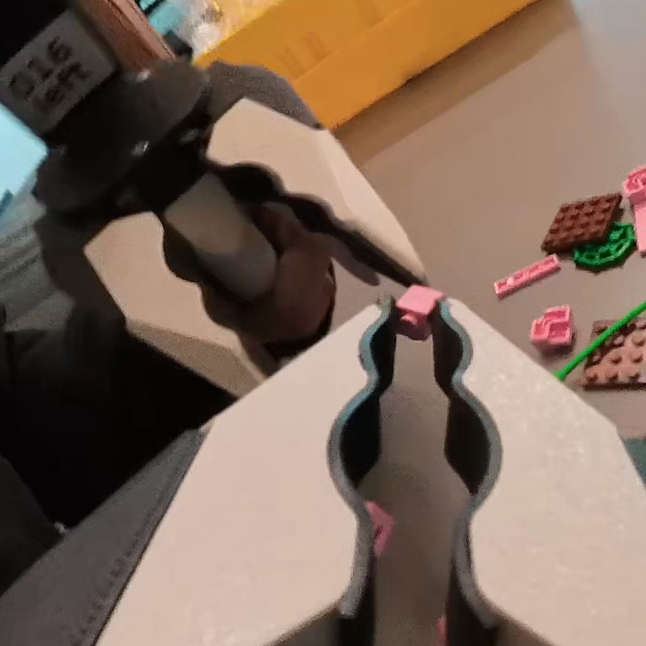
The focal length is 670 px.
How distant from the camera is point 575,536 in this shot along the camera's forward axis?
0.242 ft

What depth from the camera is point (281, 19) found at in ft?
1.621

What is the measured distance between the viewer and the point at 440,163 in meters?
0.426

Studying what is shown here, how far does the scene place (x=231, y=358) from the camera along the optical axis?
0.177 metres

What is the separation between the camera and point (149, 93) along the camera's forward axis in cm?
25.3

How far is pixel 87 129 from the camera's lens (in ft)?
0.844
